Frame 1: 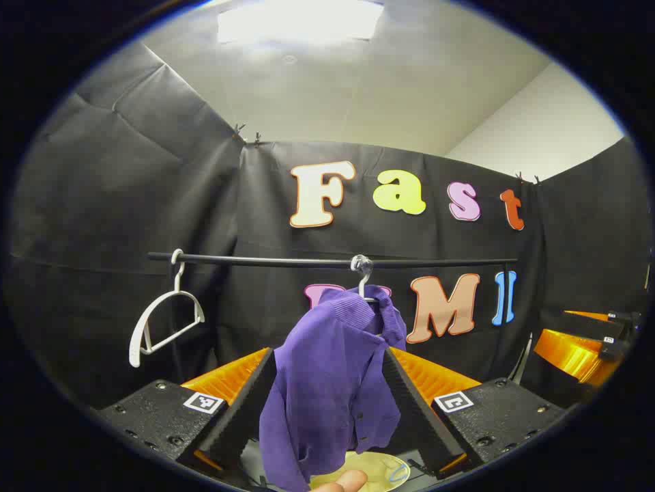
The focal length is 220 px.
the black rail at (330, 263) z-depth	38.2 cm.
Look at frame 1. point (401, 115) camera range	167.6 cm.
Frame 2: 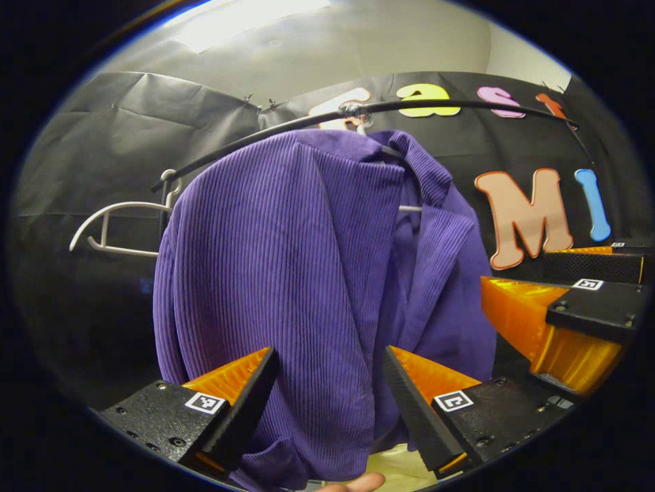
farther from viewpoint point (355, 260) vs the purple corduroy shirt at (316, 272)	Point (355, 260).
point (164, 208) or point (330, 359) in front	Point (330, 359).
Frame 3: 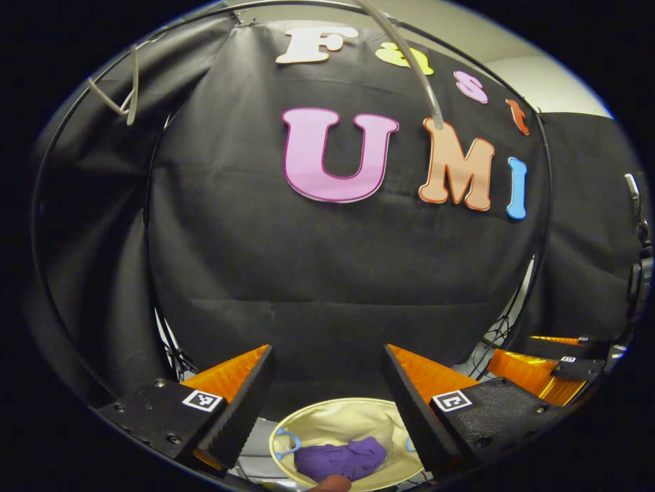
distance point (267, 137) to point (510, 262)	96.2 cm.
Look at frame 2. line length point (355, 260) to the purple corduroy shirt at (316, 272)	4.0 cm.
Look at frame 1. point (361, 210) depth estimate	80.8 cm.
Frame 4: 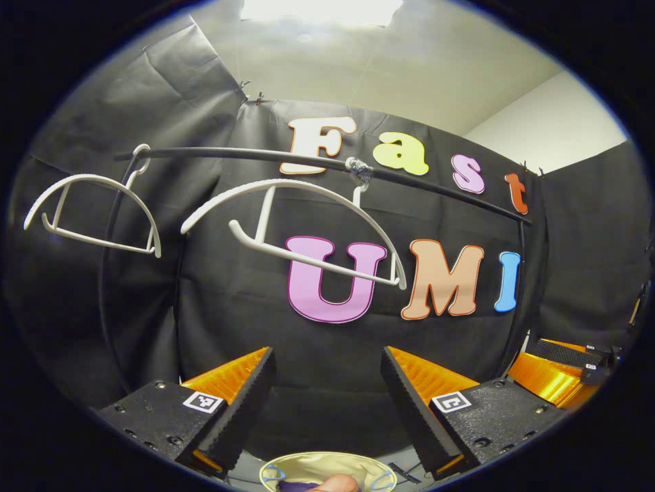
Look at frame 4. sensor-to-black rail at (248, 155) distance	26.2 cm.
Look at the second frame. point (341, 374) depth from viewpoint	13.8 cm.
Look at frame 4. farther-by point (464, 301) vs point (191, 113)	18.0 cm.
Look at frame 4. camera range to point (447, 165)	74.9 cm.
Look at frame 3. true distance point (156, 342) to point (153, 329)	5.1 cm.
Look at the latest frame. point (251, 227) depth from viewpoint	62.1 cm.
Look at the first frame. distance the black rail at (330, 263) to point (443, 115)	222.8 cm.
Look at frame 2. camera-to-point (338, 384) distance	13.5 cm.
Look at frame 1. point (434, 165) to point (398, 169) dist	20.3 cm.
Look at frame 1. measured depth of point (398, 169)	86.9 cm.
